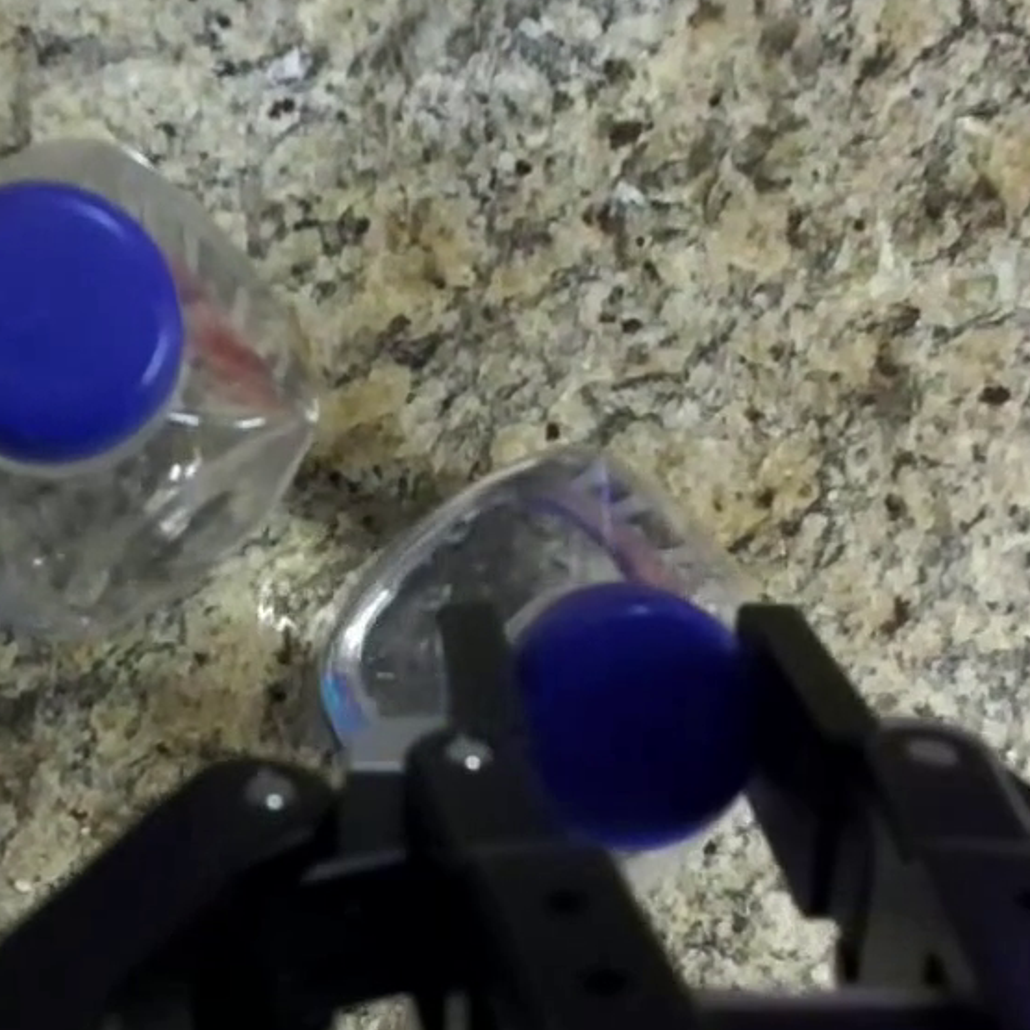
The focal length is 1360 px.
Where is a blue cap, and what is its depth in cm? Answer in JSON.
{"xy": [43, 325], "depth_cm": 14.3}
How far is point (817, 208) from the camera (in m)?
0.352
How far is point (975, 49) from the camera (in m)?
0.359
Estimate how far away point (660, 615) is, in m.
0.161
